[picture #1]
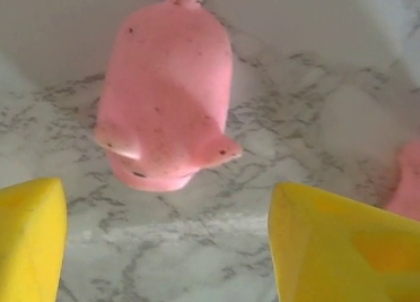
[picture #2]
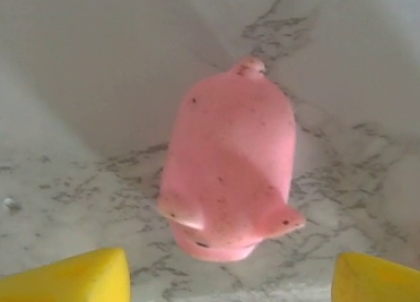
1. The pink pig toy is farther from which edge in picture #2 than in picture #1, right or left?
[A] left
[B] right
A
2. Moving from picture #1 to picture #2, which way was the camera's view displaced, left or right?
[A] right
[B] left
B
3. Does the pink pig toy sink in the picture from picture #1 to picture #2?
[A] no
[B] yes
B
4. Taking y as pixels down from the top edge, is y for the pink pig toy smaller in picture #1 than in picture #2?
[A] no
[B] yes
B
